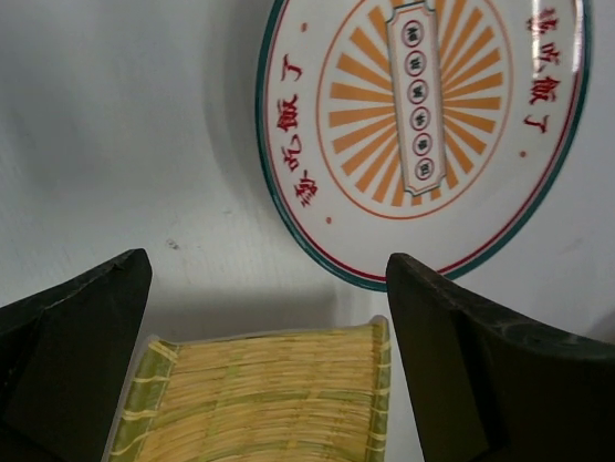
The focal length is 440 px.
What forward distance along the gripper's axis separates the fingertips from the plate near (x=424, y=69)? Approximately 0.113 meters
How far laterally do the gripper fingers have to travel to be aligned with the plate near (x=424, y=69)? Right: 0.077 meters
